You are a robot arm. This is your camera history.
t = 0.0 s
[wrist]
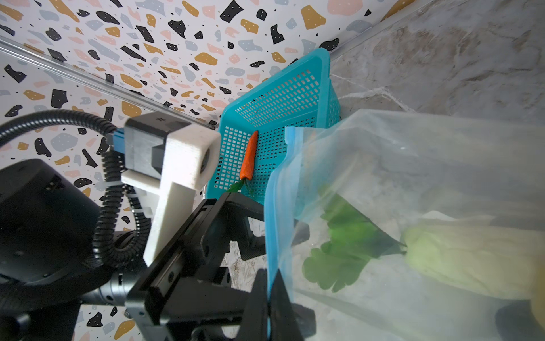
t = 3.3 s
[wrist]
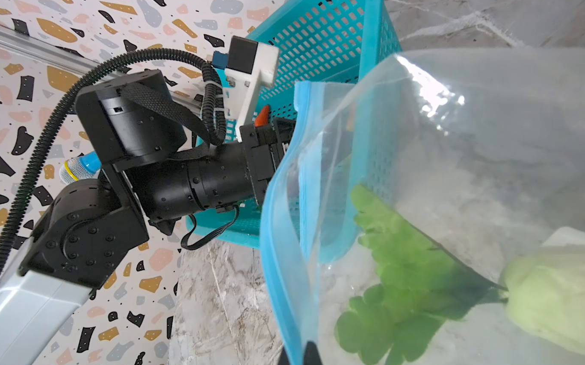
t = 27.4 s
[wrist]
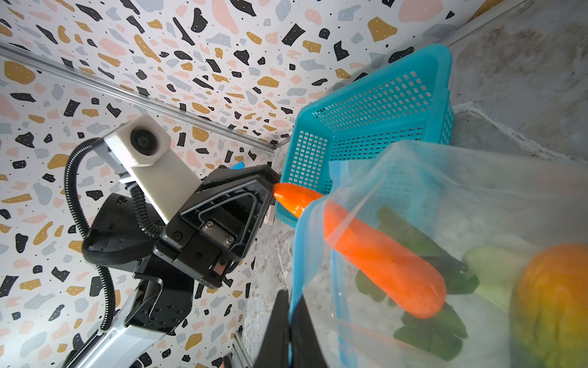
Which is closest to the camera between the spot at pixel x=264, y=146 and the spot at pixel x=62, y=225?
spot at pixel x=62, y=225
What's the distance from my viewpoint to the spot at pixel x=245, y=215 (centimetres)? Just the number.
17.9
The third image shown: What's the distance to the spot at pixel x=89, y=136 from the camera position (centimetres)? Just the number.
67.0
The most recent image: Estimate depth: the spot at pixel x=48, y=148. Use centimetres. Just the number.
62.6
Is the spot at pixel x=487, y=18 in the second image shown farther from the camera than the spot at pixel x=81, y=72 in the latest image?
No.
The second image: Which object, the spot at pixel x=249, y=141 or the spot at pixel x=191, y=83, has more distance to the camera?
spot at pixel x=191, y=83
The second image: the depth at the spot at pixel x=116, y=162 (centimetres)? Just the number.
22.8
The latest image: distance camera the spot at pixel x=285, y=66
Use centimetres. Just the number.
50.0
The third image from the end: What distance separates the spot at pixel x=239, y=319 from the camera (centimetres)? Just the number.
9.8
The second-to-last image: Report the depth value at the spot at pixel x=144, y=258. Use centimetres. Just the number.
75.5
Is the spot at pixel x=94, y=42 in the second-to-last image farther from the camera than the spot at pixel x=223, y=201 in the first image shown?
Yes.
